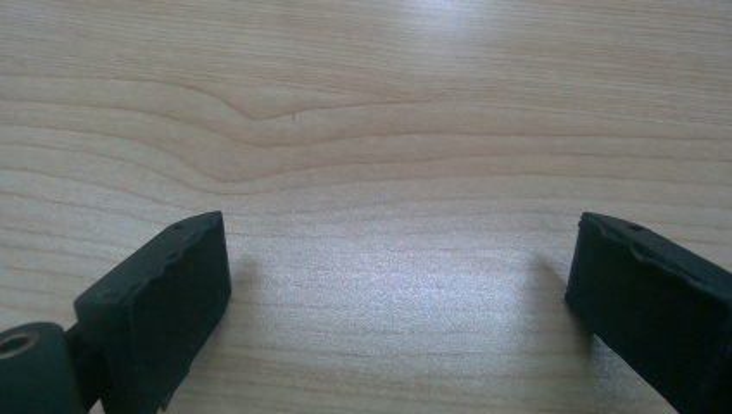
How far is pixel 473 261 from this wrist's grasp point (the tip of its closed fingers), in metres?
0.03

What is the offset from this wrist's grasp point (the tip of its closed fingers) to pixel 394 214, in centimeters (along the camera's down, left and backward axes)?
(-0.4, 0.0, -0.7)

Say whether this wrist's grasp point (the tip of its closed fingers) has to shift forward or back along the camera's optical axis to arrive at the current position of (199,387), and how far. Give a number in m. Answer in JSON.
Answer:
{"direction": "back", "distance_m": 0.026}

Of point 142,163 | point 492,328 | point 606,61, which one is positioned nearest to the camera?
point 492,328

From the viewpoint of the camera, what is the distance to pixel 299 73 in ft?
0.48

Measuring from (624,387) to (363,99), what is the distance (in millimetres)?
118

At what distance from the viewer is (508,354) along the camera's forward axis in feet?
0.33

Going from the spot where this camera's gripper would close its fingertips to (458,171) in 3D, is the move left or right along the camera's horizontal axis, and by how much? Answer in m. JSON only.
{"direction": "right", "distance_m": 0.023}

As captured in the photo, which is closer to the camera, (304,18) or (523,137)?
(523,137)

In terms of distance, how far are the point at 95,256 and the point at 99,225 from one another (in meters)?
0.01

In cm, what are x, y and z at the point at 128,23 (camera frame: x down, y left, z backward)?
(-8.0, 10.4, -16.3)

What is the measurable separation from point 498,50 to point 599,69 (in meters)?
0.04

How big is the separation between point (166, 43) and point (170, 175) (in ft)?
0.22

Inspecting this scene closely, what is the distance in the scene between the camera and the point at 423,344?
0.10 m

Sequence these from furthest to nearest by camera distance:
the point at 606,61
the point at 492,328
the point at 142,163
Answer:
the point at 606,61 → the point at 142,163 → the point at 492,328

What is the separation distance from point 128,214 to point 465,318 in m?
0.11

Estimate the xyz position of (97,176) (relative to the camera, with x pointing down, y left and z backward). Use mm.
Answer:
(-10, 91, -127)

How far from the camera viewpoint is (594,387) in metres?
0.10

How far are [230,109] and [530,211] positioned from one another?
112 millimetres

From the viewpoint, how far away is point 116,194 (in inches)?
4.87

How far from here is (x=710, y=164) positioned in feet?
0.42

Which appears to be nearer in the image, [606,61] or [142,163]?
[142,163]

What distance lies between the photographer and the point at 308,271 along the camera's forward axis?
0.11 meters

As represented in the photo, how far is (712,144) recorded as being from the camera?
13.1cm

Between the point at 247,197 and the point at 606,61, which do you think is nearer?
the point at 247,197

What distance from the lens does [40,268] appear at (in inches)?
4.42

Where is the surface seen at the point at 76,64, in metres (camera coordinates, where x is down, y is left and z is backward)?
(-0.058, 0.118, -0.152)
